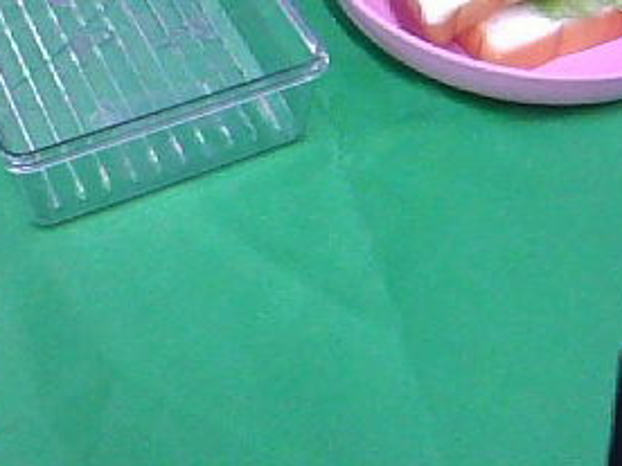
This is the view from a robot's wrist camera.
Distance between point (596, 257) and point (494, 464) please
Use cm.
10.1 centimetres.
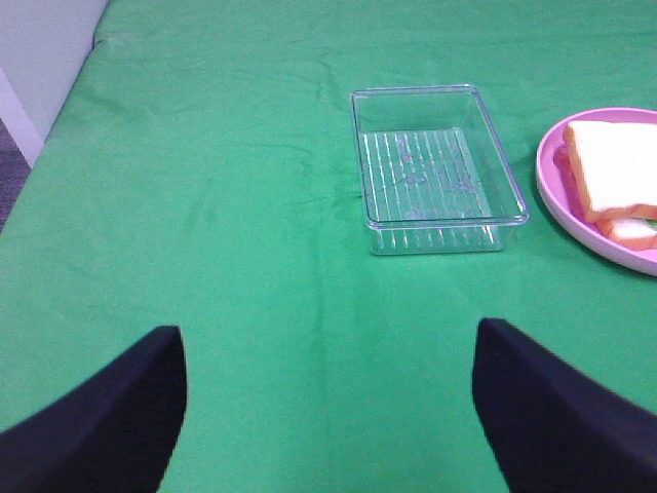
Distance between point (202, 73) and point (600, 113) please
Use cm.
46.1 centimetres.
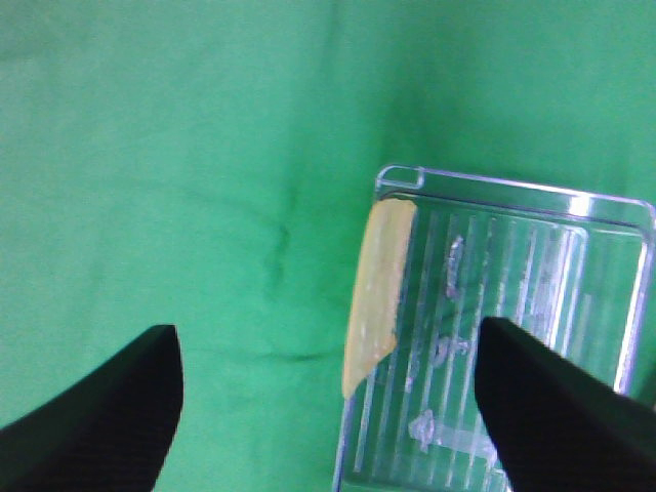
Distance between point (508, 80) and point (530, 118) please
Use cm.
2.4 centimetres.
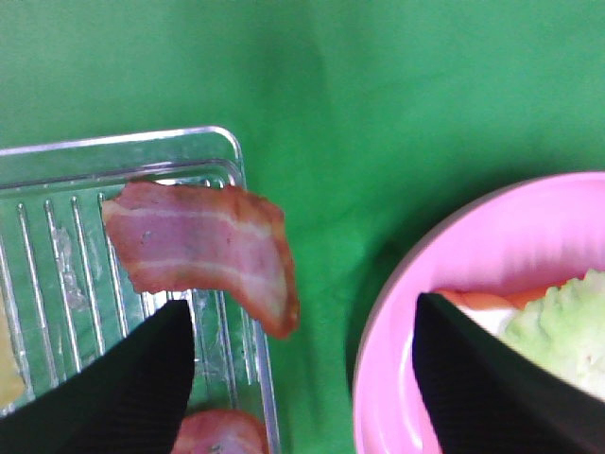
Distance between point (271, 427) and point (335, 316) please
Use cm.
6.2 centimetres.
